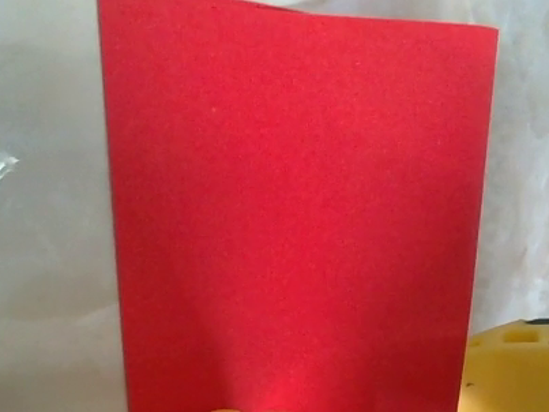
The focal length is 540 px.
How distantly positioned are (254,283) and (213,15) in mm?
44

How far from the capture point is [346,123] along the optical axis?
0.345 feet

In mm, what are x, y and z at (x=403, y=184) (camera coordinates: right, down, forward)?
(29, -5, 122)

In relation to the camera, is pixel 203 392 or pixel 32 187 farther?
pixel 203 392

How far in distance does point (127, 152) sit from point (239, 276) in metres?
0.030

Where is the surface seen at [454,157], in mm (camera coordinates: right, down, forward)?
(44, -12, 136)

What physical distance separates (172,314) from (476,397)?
0.357 feet

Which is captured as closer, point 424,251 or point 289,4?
point 289,4

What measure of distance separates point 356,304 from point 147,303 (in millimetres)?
53

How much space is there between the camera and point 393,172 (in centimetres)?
11.8

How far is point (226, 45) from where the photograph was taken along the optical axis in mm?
82

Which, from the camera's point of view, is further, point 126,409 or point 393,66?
point 393,66

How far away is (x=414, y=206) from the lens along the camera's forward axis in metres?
0.127

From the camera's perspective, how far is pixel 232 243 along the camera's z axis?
8.8 centimetres

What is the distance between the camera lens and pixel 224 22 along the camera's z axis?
81 millimetres

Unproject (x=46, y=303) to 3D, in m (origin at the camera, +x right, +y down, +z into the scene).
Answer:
(-0.029, 0.012, 0.065)

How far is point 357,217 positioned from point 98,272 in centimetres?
5.8

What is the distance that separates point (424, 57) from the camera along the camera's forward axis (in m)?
0.122

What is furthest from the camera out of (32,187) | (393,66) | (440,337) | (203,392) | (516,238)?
(516,238)

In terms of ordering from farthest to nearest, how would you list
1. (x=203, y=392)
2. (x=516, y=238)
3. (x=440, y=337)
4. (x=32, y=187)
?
(x=516, y=238) > (x=440, y=337) > (x=203, y=392) > (x=32, y=187)

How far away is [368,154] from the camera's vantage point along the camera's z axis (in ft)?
0.366

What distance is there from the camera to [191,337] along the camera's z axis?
0.084 meters

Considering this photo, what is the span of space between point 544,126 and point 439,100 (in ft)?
0.342
